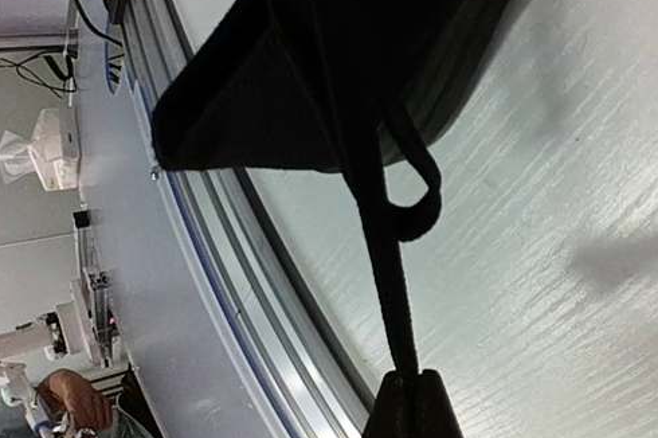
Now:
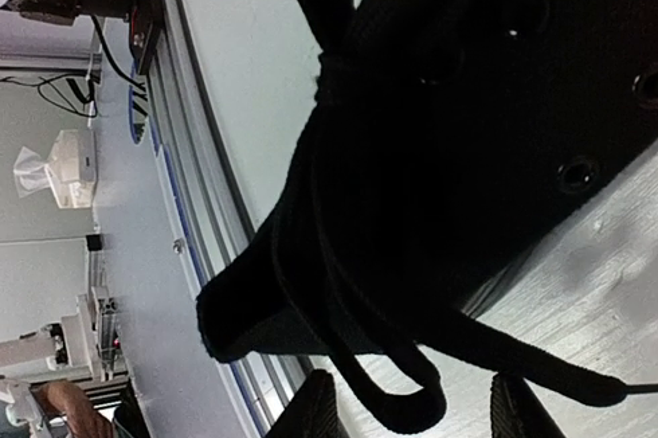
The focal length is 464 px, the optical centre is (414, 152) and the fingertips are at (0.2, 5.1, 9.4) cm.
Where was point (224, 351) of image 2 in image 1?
[175, 156]
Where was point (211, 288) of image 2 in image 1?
[167, 96]
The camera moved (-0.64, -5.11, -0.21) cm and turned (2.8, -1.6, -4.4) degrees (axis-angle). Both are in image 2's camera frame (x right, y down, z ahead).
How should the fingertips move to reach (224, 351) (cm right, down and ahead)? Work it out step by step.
Match in image 1: (175, 156)
Lens distortion: too large to triangulate
Depth ≈ 10.6 cm
Right of the camera ≈ -4.9 cm
Down from the camera ≈ 5.2 cm
From the fingertips = (right, down, depth) - fingertips = (-4.9, 5.2, 10.6) - (0.2, 5.1, 9.4) = (-5.1, 0.1, 1.2) cm
Would closing now pinch that exact spot? no
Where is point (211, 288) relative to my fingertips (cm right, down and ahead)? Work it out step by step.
Match in image 1: (167, 96)
Lens distortion: too large to triangulate
Depth ≈ 11.3 cm
Right of the camera ≈ -5.5 cm
Down from the camera ≈ 3.6 cm
From the fingertips = (right, down, depth) - fingertips = (-5.5, 3.6, 11.3) - (0.2, 5.1, 9.4) = (-5.7, -1.5, 1.9) cm
Would closing now pinch that exact spot? no
